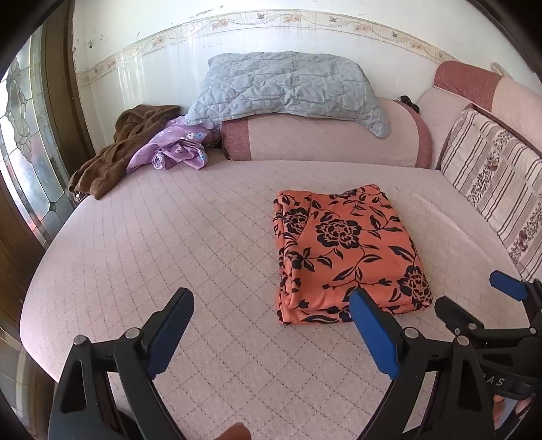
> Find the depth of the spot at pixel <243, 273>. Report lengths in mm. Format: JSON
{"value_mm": 322}
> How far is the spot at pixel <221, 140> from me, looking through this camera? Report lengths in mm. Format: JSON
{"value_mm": 658}
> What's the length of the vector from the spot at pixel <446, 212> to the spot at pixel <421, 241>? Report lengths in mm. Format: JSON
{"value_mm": 195}
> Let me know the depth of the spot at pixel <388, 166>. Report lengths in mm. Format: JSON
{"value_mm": 615}
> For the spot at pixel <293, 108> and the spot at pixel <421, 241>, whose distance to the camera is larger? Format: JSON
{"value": "spot at pixel <293, 108>"}
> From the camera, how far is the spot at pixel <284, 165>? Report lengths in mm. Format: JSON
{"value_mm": 593}
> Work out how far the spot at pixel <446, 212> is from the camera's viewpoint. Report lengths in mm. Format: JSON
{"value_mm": 423}
